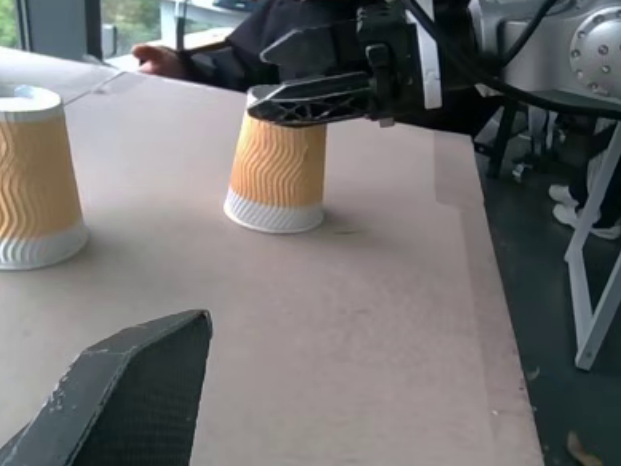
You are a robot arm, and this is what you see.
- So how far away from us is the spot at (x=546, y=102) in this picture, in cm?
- Approx. 34.4 cm.
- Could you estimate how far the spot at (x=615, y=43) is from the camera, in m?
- Approx. 0.323 m.
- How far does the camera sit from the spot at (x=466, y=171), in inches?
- Approx. 24.4 in.
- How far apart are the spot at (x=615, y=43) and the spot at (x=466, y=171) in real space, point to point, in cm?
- Approx. 29.8 cm.
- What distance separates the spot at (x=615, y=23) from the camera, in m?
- Approx. 0.321 m.
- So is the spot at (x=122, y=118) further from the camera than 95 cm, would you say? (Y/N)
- N.
